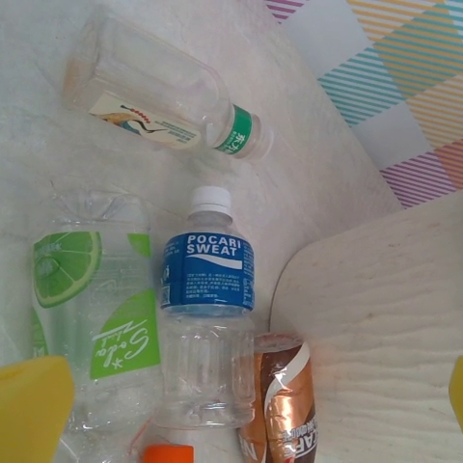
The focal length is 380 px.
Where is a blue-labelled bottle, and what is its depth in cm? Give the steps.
Pixel: (208, 270)
Edge pixels: (204, 425), (214, 187)
Apparent size = sqrt((214 - 204)^2 + (425 - 187)^2) = 238 px
Real size: about 15.5 cm
Depth = focal length * real size / apparent size = 380 * 15.5 / 238 = 24.7 cm
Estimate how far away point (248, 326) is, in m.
0.25
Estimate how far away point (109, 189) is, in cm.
26.5
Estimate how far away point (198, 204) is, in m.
0.27
